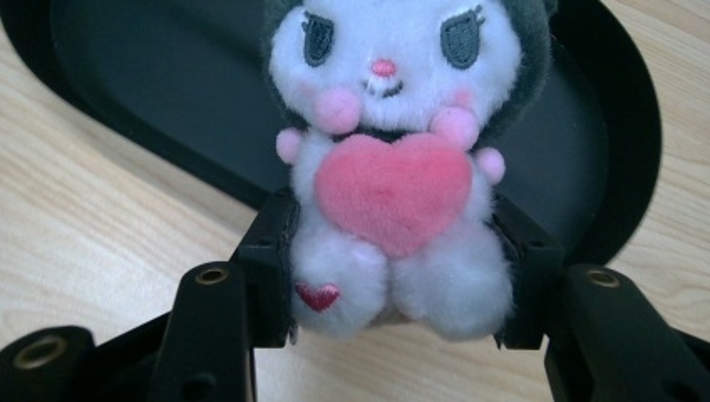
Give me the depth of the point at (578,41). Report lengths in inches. 6.9
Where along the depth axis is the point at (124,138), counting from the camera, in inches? 6.8
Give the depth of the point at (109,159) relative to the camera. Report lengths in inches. 6.7
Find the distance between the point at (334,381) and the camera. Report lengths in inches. 6.3
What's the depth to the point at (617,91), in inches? 6.7
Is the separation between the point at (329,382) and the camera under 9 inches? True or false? true
